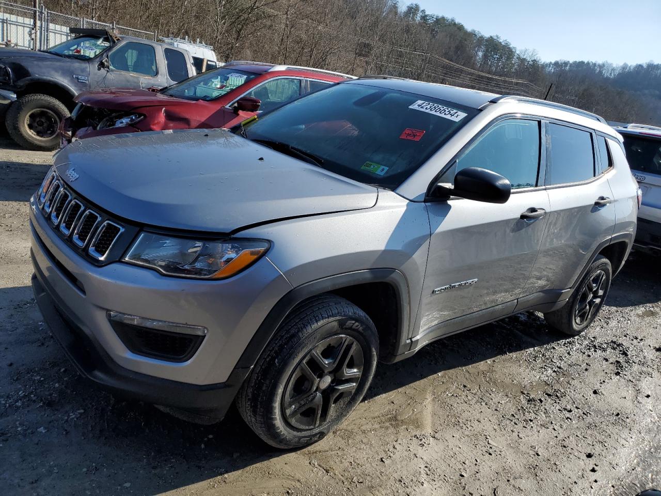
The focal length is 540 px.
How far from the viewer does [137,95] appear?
6445mm

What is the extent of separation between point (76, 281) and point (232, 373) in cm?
76

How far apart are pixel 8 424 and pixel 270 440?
4.06 feet

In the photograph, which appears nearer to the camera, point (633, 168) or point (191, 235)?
point (191, 235)

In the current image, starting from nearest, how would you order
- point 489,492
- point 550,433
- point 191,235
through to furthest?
point 191,235
point 489,492
point 550,433

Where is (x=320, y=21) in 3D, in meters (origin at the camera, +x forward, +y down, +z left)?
(33.44, -14.00, 0.59)

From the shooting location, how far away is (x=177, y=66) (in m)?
9.31

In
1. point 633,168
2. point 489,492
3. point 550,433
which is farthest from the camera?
point 633,168

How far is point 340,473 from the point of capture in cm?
264

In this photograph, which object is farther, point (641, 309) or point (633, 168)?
point (633, 168)

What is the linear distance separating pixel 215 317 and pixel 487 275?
1.77m

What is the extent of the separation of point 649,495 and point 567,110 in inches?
121

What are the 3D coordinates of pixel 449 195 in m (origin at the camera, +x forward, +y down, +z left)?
(2.84, -0.28, -0.62)

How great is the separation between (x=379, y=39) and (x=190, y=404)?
47491mm

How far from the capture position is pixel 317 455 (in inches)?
108

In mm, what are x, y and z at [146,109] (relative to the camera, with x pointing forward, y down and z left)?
(6094, -1566, 2080)

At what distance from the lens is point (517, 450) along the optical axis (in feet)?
10.2

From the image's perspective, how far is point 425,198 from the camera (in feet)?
9.18

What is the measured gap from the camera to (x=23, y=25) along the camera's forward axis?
19.0 m

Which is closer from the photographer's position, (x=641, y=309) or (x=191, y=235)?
(x=191, y=235)

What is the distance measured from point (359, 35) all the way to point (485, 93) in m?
41.3

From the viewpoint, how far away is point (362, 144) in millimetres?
3150

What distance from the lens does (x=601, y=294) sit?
4.77 metres
